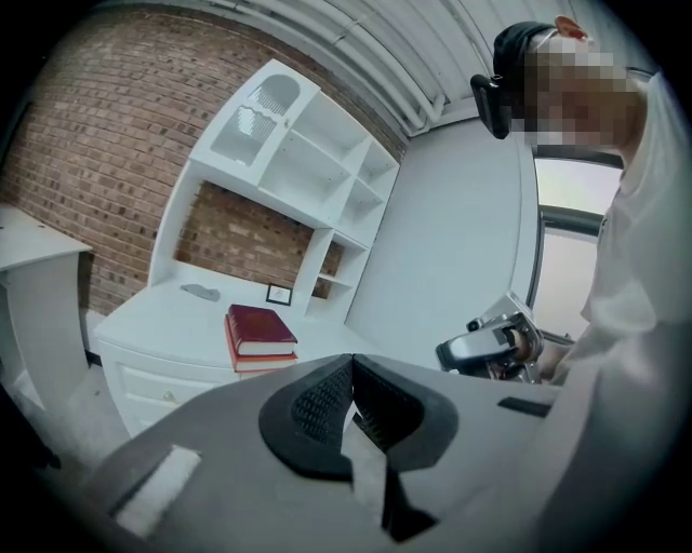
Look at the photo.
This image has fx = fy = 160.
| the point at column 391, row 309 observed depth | 115 centimeters |
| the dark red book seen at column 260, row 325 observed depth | 42 centimeters |
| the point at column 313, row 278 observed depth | 85 centimeters |
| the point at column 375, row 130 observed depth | 118 centimeters |
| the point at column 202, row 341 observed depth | 34 centimeters |
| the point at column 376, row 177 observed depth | 112 centimeters |
